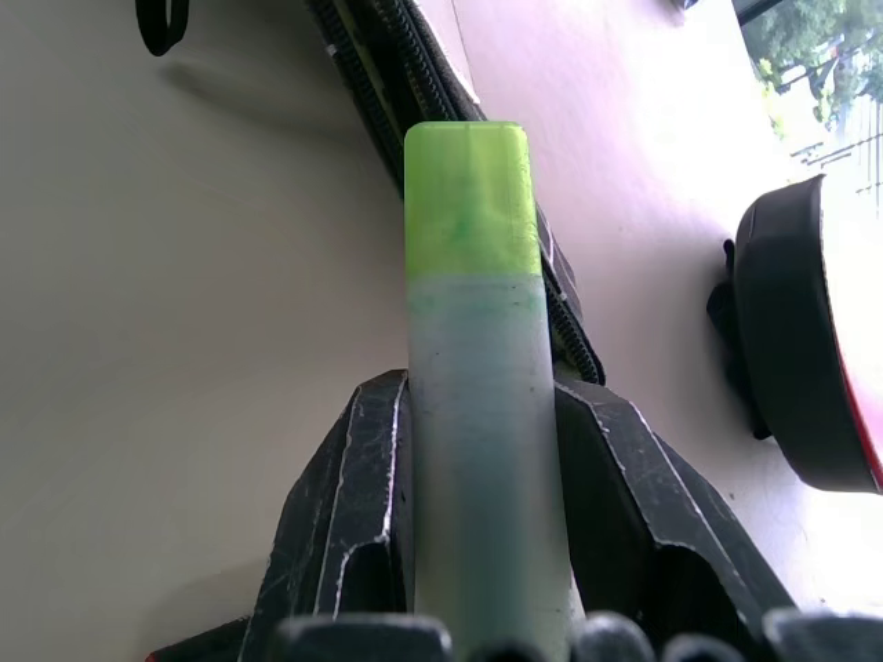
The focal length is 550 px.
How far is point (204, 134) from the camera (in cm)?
16.2
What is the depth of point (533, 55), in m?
0.302
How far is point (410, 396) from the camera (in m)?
0.087
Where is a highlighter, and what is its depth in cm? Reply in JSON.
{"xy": [476, 371], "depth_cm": 8.4}
